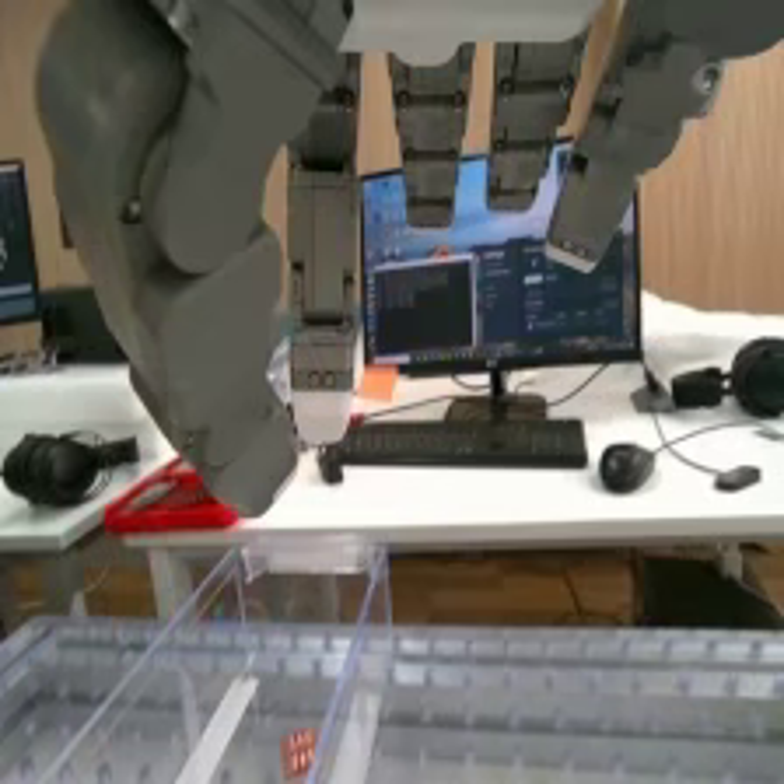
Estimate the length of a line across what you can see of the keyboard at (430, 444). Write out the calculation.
True size ≈ 40.9 cm
Edge pixels: (344, 444), (582, 444)
Size in pixels = 582 - 344 = 238 px
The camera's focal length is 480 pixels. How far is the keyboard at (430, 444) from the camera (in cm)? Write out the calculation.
Distance from the camera = focal length * true size / size in pixels = 480 * 40.9 / 238 = 82.5 cm
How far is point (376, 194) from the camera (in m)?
1.018
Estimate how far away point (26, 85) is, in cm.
257.5
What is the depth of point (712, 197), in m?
2.192
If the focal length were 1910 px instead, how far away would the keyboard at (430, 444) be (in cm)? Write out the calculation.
Distance from the camera = focal length * true size / size in pixels = 1910 * 40.9 / 238 = 328.2 cm
